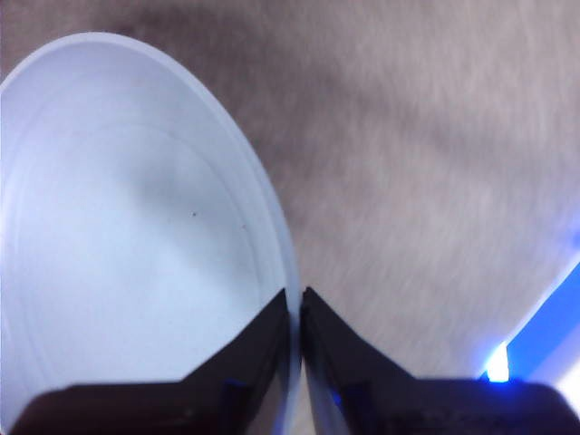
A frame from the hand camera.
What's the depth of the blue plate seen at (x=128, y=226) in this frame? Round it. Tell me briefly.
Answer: From the viewpoint of this photo, the blue plate seen at (x=128, y=226) is 0.19 m away.
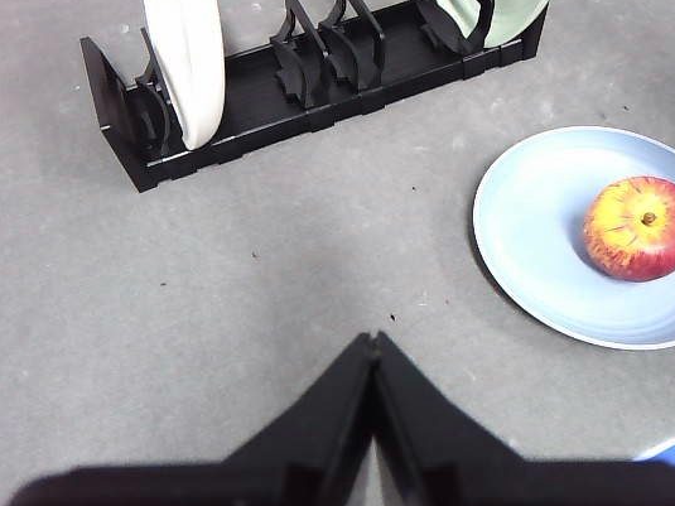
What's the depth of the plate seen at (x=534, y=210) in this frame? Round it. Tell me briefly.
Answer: From the viewpoint of this photo, the plate seen at (x=534, y=210) is 0.46 m away.
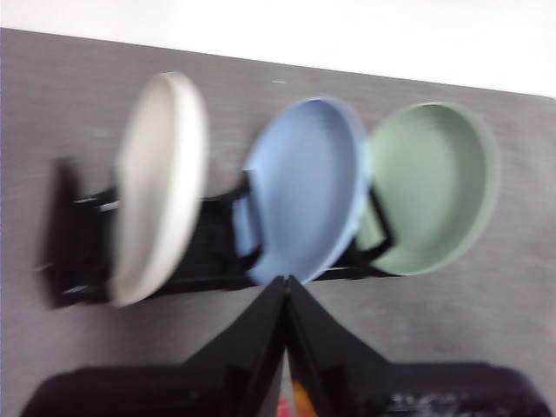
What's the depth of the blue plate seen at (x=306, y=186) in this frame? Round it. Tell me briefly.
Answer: From the viewpoint of this photo, the blue plate seen at (x=306, y=186) is 0.43 m away.
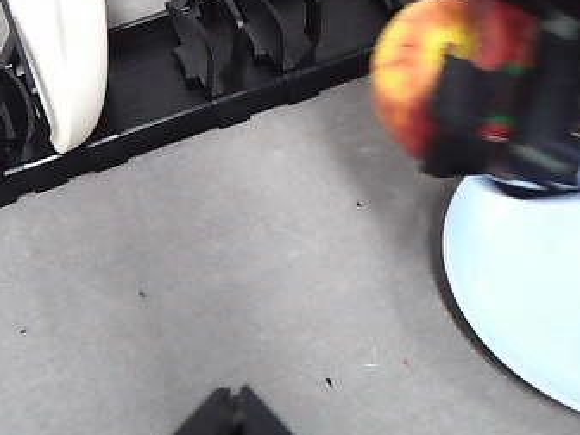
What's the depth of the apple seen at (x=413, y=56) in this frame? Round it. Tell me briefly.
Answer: From the viewpoint of this photo, the apple seen at (x=413, y=56) is 0.31 m away.
